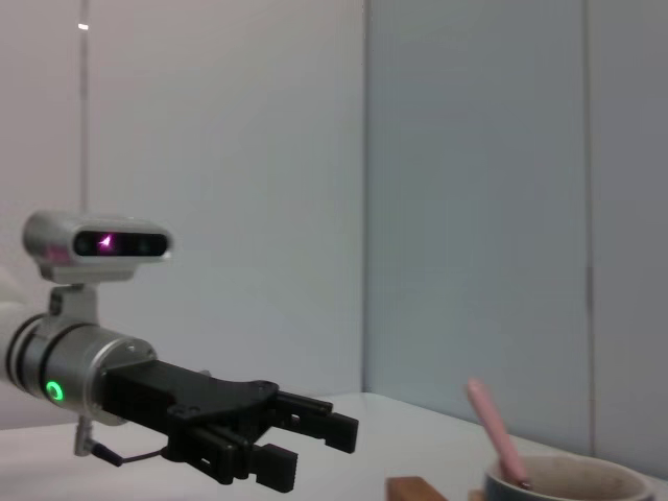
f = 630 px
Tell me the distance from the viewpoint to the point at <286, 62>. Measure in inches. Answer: 36.9 in
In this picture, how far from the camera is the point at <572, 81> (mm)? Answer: 703 mm
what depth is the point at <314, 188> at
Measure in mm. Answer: 959 mm
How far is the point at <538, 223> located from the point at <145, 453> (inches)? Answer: 19.4 in
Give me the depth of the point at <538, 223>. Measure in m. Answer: 0.737 m
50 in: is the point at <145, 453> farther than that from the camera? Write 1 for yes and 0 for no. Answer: 0
